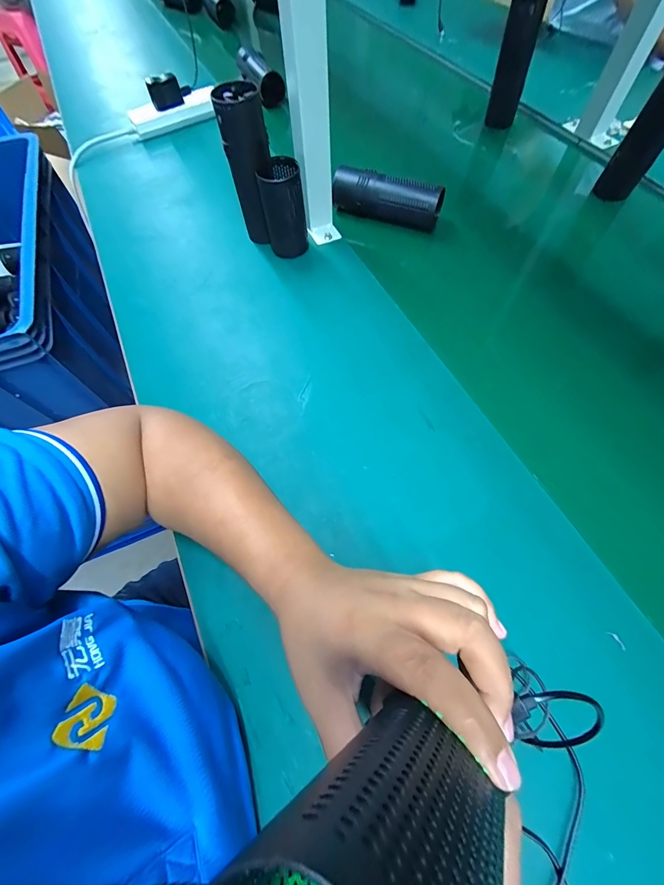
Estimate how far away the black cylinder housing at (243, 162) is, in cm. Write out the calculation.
Opposite edges: (228, 82), (269, 244)
Actual size ≈ 22.3 cm
Size in pixels = √((269 - 228)² + (244 - 82)²) = 167 px
Focal length ≈ 340 px
Depth = focal length · actual size / size in pixels = 340 · 22.3 / 167 = 45.4 cm
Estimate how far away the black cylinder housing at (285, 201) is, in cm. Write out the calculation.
Opposite edges: (276, 156), (289, 259)
Actual size ≈ 14.3 cm
Size in pixels = √((289 - 276)² + (259 - 156)²) = 104 px
Depth = focal length · actual size / size in pixels = 340 · 14.3 / 104 = 46.8 cm
